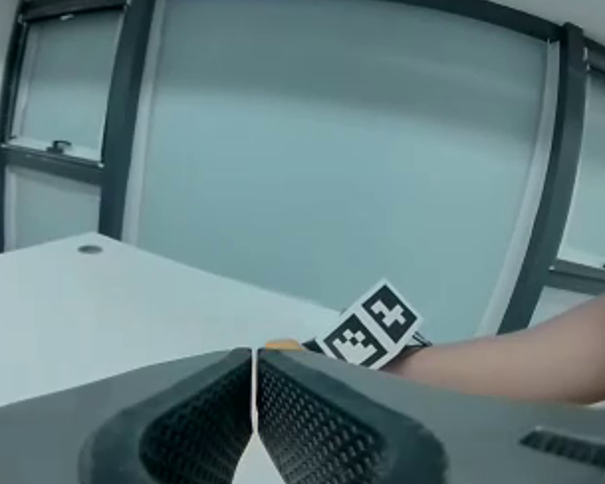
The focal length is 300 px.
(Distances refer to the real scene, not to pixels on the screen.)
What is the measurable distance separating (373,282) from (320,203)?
36.8cm

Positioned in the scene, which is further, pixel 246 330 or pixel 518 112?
pixel 518 112

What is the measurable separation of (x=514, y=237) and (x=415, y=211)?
41.6 cm

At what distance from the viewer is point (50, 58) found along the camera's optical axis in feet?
3.410

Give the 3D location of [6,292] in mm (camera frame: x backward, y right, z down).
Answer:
(-403, -548, 117)

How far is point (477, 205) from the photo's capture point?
1.050m

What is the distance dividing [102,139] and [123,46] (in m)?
0.413

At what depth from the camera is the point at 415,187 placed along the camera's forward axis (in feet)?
3.467

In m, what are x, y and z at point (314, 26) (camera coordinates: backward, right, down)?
(-0.942, 0.069, -0.788)

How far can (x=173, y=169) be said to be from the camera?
1133mm

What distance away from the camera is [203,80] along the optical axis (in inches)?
40.47

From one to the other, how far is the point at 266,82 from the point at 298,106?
154 mm

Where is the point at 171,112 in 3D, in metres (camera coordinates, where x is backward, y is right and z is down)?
(-1.072, -0.531, -0.533)

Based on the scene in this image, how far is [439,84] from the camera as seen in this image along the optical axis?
0.955 m

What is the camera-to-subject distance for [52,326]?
0.385m

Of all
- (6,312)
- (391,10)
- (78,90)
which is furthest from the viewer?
(78,90)

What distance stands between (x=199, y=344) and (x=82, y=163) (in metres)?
1.136

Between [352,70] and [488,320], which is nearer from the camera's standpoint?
[352,70]

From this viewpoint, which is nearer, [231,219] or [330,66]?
[330,66]

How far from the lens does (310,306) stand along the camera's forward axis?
2.388 ft

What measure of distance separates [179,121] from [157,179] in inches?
10.49

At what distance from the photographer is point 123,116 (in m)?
1.004

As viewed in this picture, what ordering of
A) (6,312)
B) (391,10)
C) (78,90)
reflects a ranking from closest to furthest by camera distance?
(6,312) → (391,10) → (78,90)
